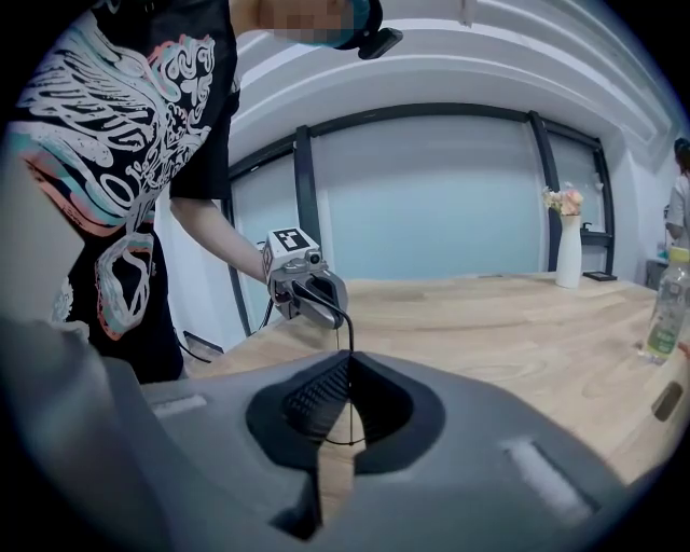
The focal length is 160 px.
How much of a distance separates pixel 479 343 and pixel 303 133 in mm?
1444

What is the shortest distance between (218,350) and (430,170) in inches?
91.27

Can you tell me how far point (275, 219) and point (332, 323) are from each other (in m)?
1.243

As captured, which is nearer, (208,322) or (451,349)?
(451,349)

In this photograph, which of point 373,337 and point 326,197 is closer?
point 373,337

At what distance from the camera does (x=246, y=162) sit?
3.654ft

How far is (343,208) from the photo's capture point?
1.080 metres

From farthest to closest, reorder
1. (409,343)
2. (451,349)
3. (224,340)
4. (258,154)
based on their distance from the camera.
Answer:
(224,340) > (258,154) > (409,343) > (451,349)

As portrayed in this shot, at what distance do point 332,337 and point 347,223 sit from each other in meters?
0.917

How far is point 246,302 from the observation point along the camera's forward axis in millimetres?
1434

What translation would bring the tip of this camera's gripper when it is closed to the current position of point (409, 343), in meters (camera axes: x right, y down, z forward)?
(0.113, 0.071, 0.157)

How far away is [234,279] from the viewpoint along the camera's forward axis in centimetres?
132.5

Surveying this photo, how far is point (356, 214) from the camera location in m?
1.061

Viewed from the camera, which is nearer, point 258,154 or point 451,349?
point 451,349

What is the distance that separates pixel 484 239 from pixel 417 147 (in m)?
0.736

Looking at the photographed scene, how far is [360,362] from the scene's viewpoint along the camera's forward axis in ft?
0.309

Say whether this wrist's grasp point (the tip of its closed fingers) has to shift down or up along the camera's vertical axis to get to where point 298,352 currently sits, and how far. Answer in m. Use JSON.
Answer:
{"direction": "down", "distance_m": 0.086}

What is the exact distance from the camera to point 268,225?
1256 millimetres

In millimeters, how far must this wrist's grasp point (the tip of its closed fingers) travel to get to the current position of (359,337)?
205

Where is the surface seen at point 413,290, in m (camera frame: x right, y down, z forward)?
(0.222, 0.062, 0.537)

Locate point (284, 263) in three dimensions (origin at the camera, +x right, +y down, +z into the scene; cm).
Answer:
(-11.8, -1.6, 28.7)

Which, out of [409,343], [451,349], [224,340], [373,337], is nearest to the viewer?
[451,349]

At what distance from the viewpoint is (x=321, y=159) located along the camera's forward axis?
1.037 metres

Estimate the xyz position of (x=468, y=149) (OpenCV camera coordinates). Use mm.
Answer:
(775, -800, 762)

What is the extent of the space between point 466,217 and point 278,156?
142.0cm

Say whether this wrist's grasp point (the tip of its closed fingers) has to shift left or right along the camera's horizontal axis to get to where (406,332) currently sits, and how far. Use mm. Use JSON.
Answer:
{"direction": "right", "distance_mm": 120}

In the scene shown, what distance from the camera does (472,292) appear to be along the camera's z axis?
1.448 ft
